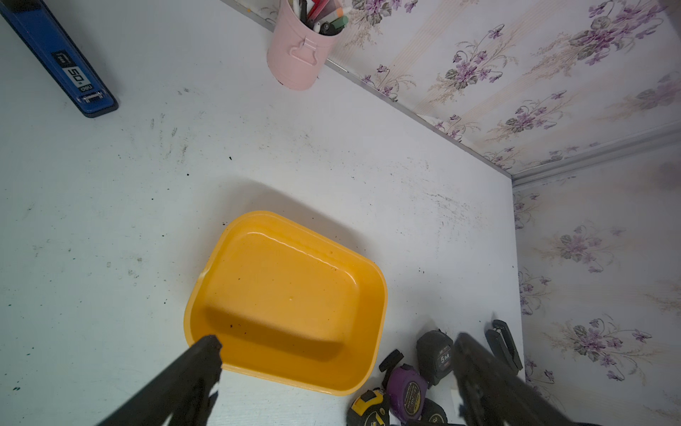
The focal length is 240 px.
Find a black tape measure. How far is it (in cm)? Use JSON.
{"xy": [367, 411], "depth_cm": 35.3}
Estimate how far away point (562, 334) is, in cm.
60.5
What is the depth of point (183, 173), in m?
0.32
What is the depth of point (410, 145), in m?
0.54
